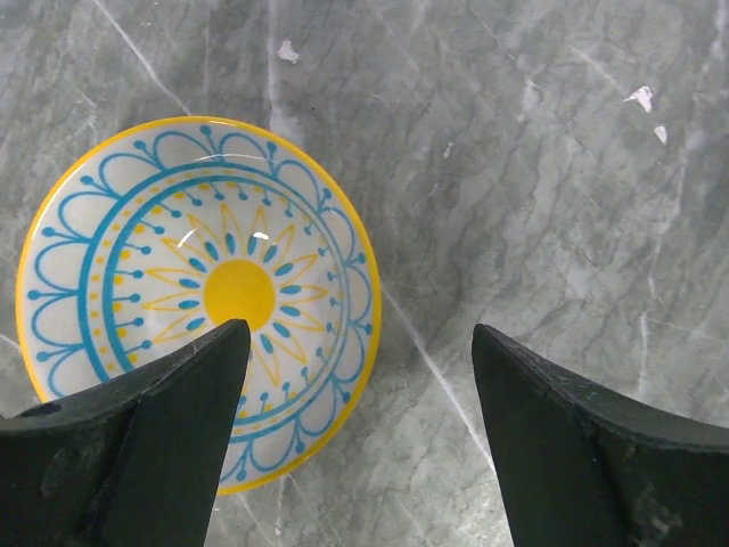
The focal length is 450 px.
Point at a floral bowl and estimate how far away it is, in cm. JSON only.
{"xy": [194, 222], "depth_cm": 17.9}
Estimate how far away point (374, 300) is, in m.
0.137
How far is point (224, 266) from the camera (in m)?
0.186
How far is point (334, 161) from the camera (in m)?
0.191
